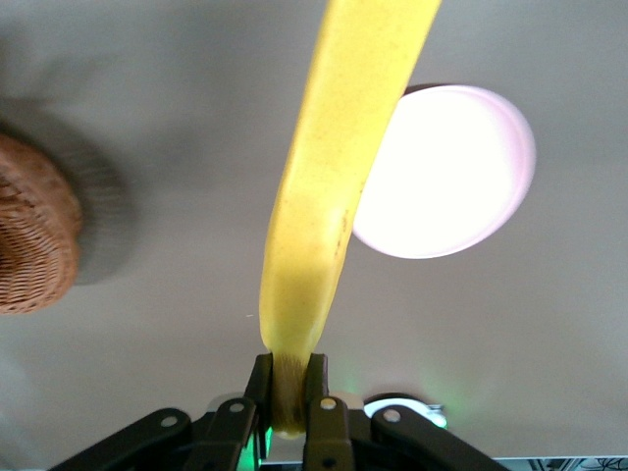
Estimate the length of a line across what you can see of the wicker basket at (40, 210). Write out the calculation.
Actual size ~ 18.0 cm
Edges: (40, 152), (40, 308)
Size in pixels = 308 - 152 = 156 px
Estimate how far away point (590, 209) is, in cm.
44.1
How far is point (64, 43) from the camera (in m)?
0.343
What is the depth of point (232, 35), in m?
0.340
